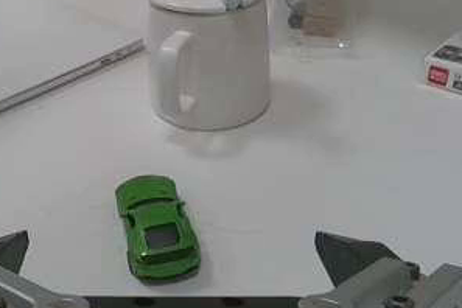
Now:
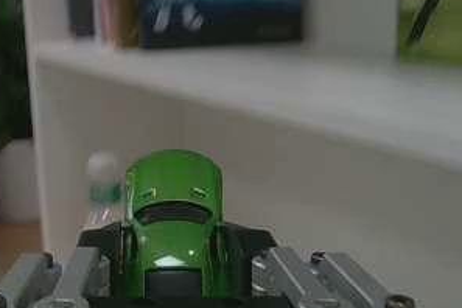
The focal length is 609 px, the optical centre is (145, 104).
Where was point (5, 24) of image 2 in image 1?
out of view
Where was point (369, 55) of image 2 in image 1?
out of view
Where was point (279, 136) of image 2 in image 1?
out of view
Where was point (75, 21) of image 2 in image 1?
out of view
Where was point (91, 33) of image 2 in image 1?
out of view
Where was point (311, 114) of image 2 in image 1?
out of view
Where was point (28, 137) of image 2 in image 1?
out of view
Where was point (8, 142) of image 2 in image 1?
out of view
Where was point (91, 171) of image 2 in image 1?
out of view
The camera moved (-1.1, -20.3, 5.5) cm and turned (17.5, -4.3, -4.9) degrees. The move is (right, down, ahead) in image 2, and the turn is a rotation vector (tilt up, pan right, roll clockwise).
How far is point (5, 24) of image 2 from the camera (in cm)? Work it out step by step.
Same point in image 1: out of view, so can't triangulate
Estimated depth ≈ 243.1 cm
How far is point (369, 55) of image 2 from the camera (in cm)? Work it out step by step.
Same point in image 1: out of view, so can't triangulate
Estimated depth ≈ 58.0 cm
